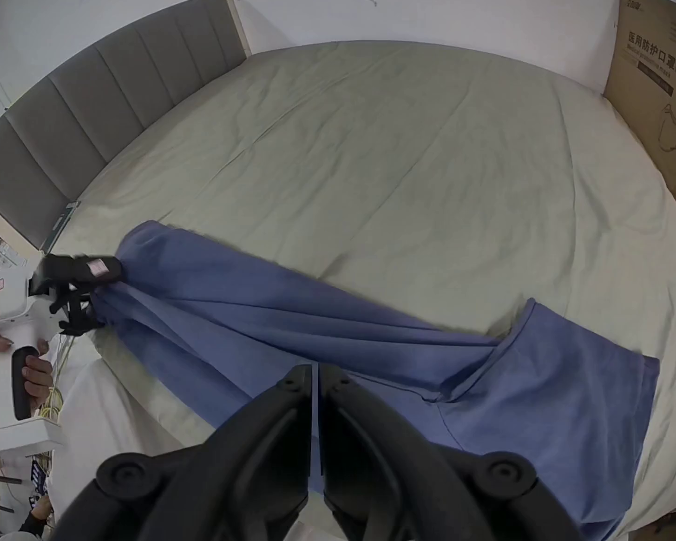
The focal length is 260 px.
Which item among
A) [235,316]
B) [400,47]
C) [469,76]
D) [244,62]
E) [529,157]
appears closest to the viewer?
[235,316]

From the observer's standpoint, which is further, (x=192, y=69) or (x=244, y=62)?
(x=244, y=62)

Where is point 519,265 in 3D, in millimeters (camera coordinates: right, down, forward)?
(184, -3, 228)

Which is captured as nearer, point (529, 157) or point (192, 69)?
point (529, 157)

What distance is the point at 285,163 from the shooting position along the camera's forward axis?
0.349 m

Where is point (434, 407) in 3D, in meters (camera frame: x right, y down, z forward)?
(0.071, 0.098, 0.167)

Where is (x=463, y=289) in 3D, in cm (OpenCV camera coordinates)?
(11.5, 1.8, 22.4)

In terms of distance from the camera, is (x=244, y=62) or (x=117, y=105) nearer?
(x=117, y=105)

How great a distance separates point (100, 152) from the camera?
0.492 metres

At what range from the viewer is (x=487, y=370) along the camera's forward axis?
173 mm

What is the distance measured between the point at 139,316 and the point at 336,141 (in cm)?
34.8

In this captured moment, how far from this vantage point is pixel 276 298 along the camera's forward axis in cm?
23.1

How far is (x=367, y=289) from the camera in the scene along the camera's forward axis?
0.236m

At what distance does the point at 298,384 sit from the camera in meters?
0.092

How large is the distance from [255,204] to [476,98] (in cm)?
47.2

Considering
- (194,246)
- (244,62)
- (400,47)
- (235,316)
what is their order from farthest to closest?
1. (244,62)
2. (400,47)
3. (194,246)
4. (235,316)

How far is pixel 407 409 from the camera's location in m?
0.167

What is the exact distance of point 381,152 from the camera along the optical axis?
33.6 centimetres

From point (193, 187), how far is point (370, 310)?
1.070ft

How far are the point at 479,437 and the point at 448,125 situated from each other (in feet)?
1.352

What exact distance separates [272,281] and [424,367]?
15.2 cm

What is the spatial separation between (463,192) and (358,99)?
0.297 meters

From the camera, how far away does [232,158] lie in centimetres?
37.8
